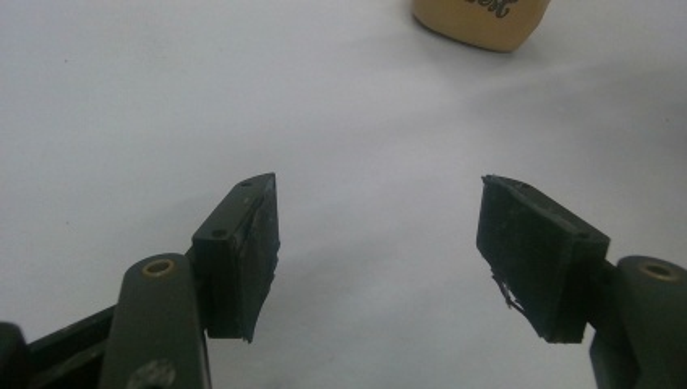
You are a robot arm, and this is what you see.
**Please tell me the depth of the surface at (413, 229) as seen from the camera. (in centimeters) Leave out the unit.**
14.2

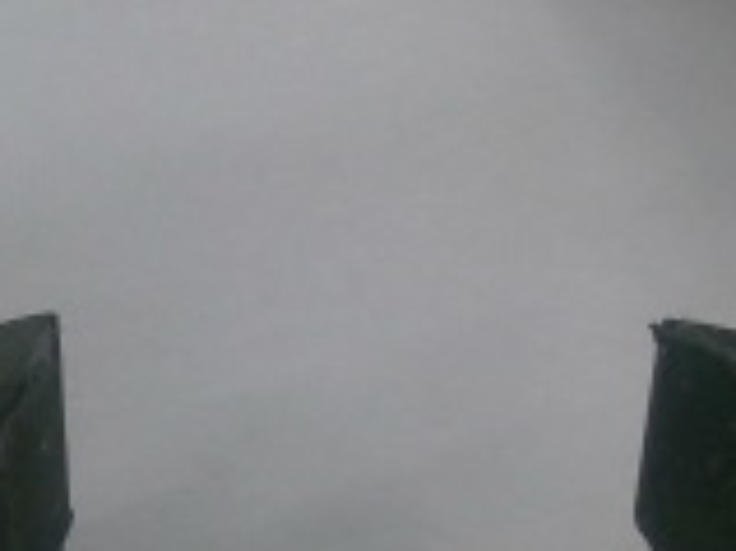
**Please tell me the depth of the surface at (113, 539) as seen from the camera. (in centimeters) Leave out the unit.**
11.5

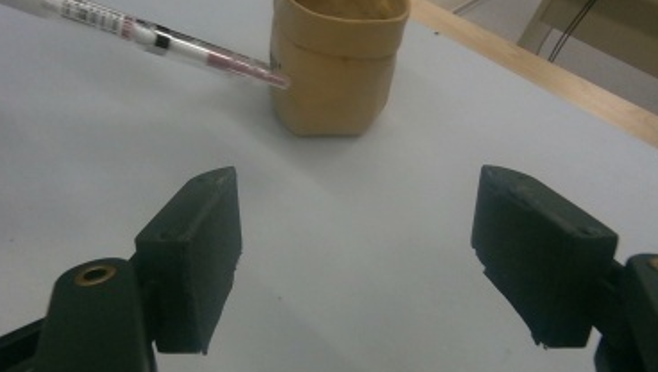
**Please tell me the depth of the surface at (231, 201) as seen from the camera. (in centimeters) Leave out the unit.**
9.8

